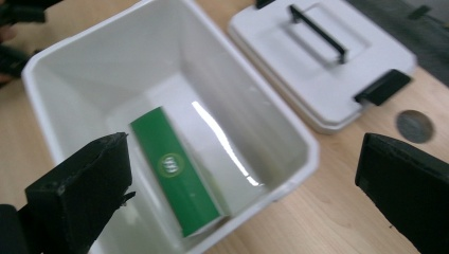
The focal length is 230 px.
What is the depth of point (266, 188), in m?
0.283
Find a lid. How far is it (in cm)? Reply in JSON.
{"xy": [323, 58], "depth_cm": 32.1}
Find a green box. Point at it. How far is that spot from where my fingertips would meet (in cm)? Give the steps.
Where the fingertips would meet: at (242, 140), depth ≈ 11.2 cm
Green box: at (177, 175), depth ≈ 25.3 cm
Ahead = object depth - fingertip depth = 25.3 - 11.2 = 14.1 cm
Right of the fingertips ≈ -6.0 cm
Down from the fingertips ≈ 4.7 cm
Distance = √(ahead² + right² + down²) = √(14.1² + (-6.0)² + 4.7²) = 16.0 cm
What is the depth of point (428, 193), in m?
0.061
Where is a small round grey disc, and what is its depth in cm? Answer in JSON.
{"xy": [414, 126], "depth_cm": 30.9}
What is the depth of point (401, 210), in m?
0.070
